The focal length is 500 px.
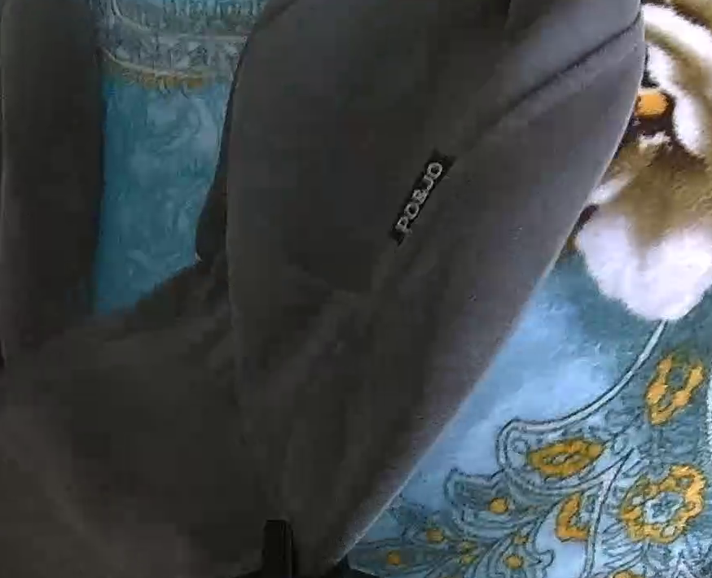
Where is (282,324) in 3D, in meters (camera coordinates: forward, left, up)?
(0.166, 0.024, -0.012)

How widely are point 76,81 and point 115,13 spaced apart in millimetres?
48

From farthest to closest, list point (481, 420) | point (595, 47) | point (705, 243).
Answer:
point (481, 420)
point (705, 243)
point (595, 47)

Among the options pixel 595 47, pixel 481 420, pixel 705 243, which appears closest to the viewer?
pixel 595 47

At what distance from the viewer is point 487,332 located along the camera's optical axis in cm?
11.8

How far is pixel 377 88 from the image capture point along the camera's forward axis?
16.0 centimetres

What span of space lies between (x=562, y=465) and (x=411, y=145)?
126 mm

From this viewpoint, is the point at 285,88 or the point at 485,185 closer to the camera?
the point at 485,185

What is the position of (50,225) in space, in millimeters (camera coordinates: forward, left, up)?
(225, 154, 40)

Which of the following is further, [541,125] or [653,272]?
[653,272]

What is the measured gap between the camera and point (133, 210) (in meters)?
0.236

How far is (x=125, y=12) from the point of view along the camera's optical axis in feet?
0.741

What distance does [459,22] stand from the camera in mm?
151

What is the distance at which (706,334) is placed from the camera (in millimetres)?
149

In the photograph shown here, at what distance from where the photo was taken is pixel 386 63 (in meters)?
0.159

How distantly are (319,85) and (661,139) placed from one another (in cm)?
12.1

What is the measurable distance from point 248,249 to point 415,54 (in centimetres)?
8.9

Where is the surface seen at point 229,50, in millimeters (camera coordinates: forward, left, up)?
(207, 52, 112)

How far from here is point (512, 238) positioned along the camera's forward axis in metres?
0.119

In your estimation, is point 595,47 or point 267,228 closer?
point 595,47

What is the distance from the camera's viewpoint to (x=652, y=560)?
0.158 meters

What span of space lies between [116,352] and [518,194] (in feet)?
0.620

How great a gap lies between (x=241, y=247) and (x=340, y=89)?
6.5 centimetres
